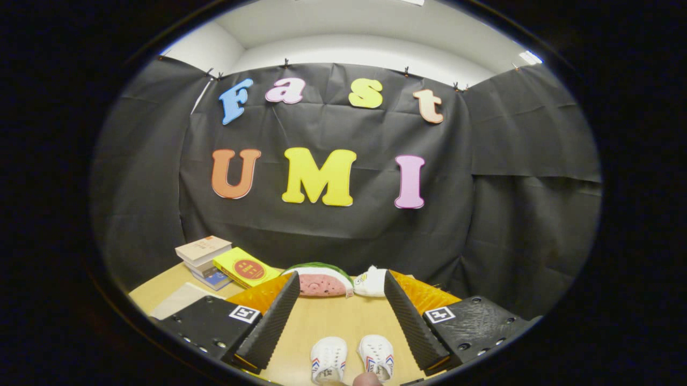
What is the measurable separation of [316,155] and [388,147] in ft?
1.232

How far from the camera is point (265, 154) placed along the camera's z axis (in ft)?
2.719

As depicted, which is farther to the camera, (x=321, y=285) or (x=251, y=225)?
(x=251, y=225)

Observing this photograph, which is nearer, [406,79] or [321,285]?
[321,285]

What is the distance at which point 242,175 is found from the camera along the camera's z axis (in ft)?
2.687

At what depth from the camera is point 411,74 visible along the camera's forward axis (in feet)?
2.885

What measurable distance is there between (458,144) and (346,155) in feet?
2.288

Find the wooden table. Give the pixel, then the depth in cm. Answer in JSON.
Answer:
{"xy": [332, 321], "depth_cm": 40.2}

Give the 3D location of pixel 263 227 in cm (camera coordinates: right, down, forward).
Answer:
(-44.5, 18.6, 81.5)

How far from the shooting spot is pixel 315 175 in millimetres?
842

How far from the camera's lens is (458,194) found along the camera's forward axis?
0.844 metres

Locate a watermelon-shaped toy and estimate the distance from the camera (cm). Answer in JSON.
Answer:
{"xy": [321, 280], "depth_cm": 54.1}

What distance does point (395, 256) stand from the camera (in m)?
0.849

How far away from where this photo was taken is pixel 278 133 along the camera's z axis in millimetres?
828

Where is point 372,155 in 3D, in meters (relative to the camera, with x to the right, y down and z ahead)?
(0.120, -0.240, 0.850)

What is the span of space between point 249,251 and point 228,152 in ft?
2.189

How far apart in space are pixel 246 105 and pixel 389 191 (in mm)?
1064

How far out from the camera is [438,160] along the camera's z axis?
845mm
